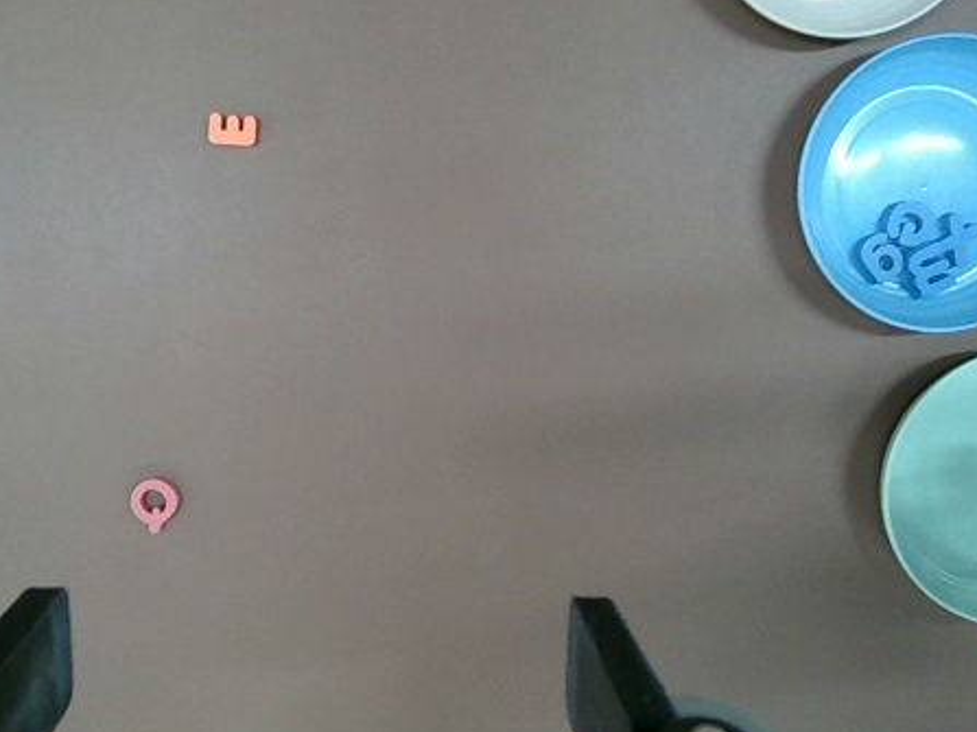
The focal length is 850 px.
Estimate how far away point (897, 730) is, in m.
0.618
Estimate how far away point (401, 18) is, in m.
0.576
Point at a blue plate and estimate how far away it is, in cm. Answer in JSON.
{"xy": [932, 204], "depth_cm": 58.3}
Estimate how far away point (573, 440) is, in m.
0.600
